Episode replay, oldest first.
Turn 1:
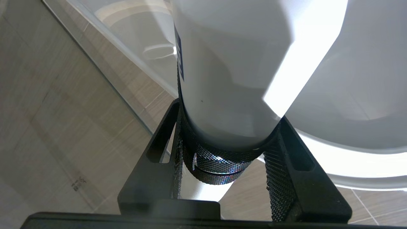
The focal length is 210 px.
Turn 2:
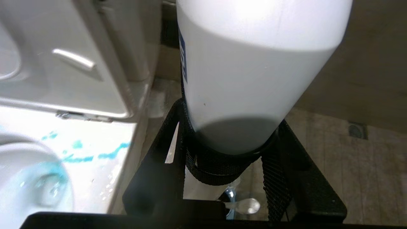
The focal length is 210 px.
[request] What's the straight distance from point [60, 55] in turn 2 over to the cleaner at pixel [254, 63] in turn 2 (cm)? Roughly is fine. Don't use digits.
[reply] twenty-six centimetres
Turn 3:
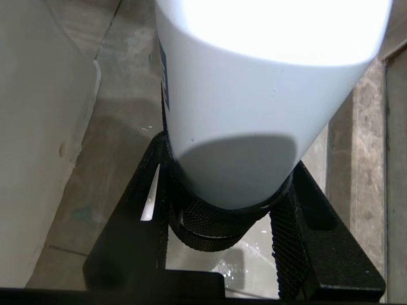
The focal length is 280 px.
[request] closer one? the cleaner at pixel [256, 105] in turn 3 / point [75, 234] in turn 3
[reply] the cleaner at pixel [256, 105] in turn 3
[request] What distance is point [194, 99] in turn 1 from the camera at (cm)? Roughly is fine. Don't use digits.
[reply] seven centimetres
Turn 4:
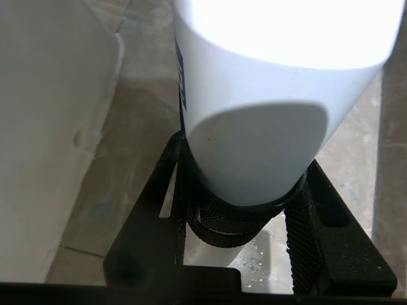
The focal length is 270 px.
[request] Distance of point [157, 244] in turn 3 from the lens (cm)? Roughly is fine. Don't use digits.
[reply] seven centimetres
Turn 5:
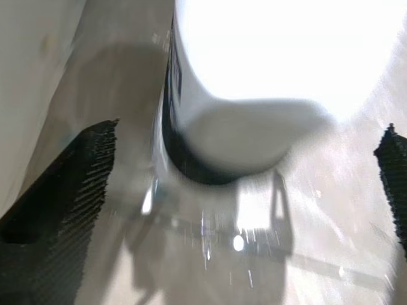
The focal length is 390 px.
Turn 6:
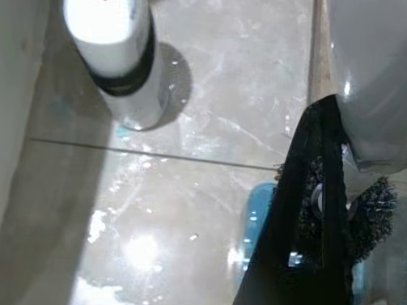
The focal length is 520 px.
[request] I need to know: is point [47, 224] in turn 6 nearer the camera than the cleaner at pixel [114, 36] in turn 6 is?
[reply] no
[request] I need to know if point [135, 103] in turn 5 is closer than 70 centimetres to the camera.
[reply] yes
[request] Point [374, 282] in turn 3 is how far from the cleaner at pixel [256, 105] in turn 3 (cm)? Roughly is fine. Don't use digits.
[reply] five centimetres
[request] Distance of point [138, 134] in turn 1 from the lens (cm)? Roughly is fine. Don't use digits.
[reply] seventy-two centimetres
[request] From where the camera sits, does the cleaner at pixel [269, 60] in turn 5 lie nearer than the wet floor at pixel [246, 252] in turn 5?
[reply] yes
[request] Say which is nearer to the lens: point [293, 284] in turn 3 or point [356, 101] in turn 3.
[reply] point [293, 284] in turn 3
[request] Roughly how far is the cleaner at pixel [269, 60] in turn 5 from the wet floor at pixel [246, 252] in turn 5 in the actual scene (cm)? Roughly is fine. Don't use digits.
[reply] twenty-five centimetres
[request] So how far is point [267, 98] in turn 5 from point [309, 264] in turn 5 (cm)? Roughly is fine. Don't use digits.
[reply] twenty-six centimetres
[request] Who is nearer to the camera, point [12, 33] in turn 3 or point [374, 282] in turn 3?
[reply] point [374, 282] in turn 3
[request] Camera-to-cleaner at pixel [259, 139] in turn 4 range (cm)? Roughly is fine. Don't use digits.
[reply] six centimetres
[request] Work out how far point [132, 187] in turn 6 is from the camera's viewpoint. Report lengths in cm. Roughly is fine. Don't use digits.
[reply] sixty-two centimetres
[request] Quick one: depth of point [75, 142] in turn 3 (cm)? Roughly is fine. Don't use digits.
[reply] thirty-one centimetres
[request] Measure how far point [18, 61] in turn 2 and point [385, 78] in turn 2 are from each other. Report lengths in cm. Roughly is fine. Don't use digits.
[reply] ninety centimetres
